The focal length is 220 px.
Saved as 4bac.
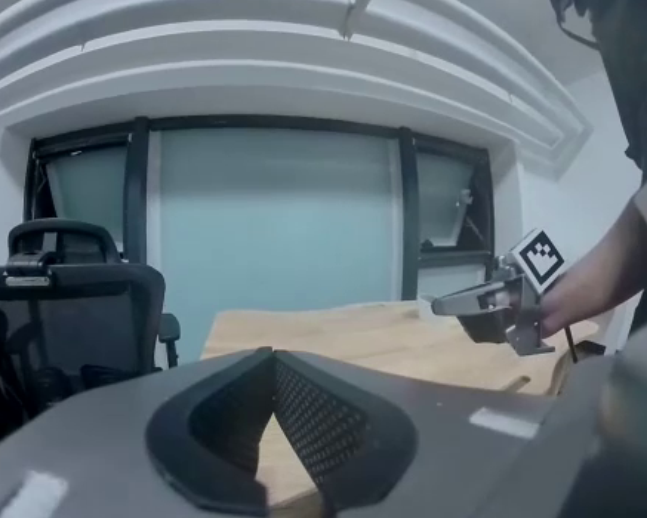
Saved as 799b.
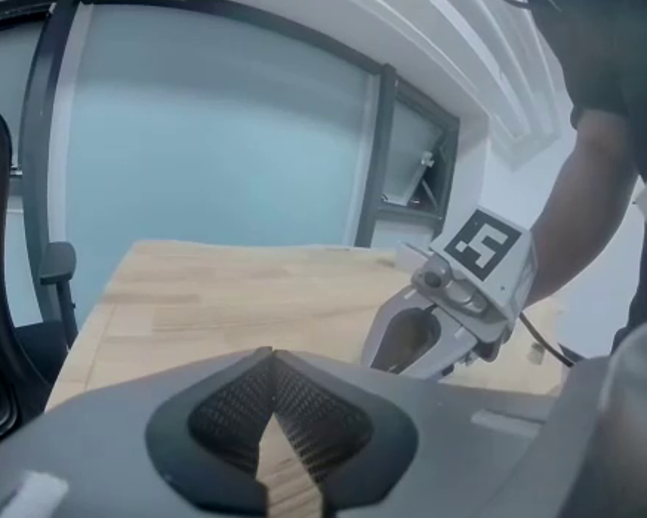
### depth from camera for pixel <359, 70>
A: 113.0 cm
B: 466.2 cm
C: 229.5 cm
A

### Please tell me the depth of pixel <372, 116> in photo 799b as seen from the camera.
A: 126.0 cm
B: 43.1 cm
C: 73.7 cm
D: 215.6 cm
A

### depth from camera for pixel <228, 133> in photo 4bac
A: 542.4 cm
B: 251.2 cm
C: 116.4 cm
C

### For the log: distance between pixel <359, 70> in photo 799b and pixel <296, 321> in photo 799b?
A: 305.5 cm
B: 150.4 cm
B

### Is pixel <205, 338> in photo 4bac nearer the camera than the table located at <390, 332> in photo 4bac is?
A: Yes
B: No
B

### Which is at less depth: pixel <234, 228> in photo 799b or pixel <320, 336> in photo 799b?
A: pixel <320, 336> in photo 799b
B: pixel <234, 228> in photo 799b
A

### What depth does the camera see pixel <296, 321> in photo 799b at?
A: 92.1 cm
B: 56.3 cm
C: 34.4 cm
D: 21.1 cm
C

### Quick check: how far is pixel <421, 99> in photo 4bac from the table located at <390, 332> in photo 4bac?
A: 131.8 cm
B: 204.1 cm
A

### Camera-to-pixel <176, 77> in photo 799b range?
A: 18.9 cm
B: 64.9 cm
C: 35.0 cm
B

